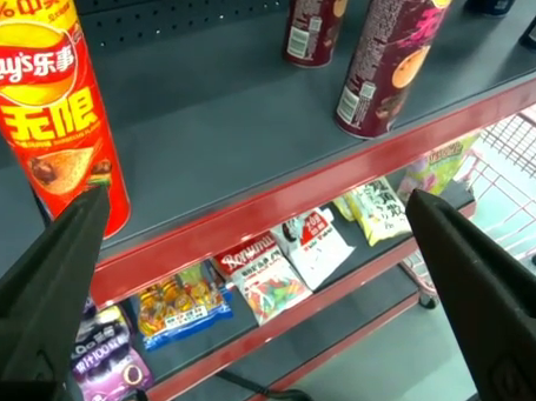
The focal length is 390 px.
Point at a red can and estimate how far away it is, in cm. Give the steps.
Position in the image: (315, 19)
Opposite edges: (286, 27), (337, 35)
Size in pixels = √((337 - 286)² + (35 - 27)²) = 52 px
Physical size ≈ 6.2 cm
Distance from the camera = focal length × physical size / size in pixels = 390 × 6.2 / 52 = 46.5 cm
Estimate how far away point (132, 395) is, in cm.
61.8
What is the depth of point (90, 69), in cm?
22.8
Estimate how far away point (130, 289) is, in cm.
32.5
